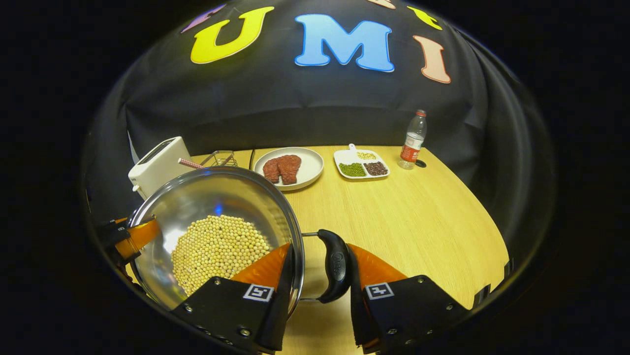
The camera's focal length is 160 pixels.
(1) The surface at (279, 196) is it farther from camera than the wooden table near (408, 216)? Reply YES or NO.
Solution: NO
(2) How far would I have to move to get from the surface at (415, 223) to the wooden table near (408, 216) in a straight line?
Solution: 25 mm
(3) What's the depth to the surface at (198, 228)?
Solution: 183 mm
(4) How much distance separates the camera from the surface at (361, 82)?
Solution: 415 mm
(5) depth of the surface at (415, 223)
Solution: 294 mm
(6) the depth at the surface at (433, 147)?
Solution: 586 mm
